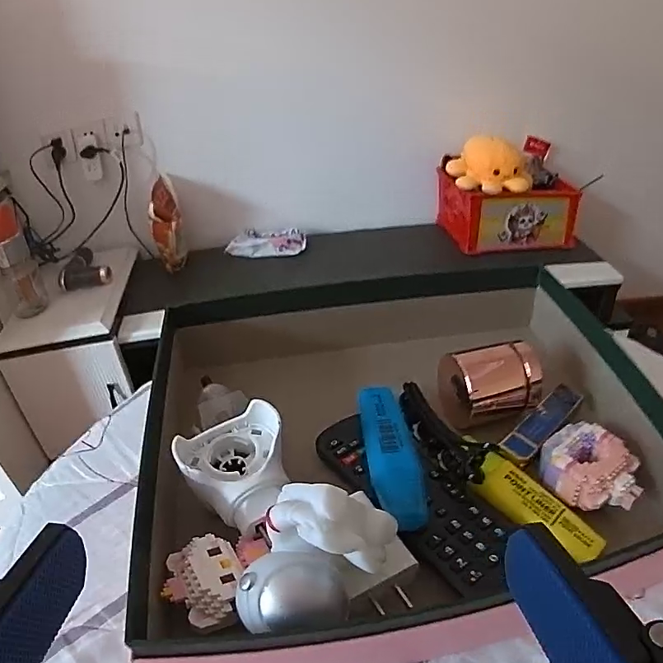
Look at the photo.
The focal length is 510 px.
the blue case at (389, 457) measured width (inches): 1.1
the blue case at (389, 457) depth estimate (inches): 9.7
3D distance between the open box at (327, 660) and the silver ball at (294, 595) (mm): 32
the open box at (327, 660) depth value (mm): 176
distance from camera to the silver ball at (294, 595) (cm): 17.8
